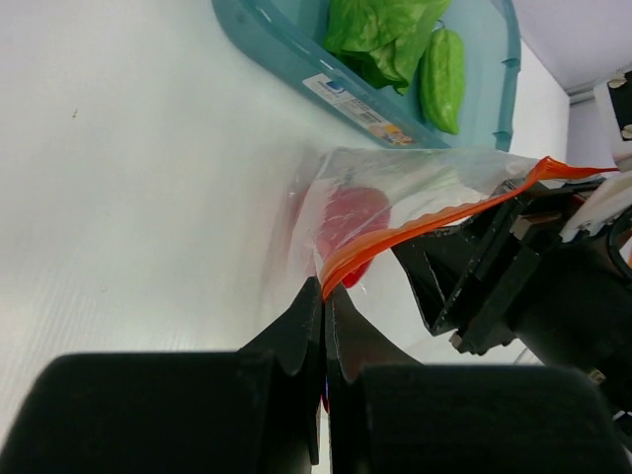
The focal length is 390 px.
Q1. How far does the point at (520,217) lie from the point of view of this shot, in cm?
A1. 16.4 centimeters

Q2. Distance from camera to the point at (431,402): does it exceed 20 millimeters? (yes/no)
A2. yes

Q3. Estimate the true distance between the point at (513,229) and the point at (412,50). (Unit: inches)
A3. 9.4 inches

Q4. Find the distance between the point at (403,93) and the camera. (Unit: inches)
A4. 15.0 inches

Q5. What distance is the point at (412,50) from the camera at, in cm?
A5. 34.1 centimeters

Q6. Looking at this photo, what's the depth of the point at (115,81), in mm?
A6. 265 millimeters

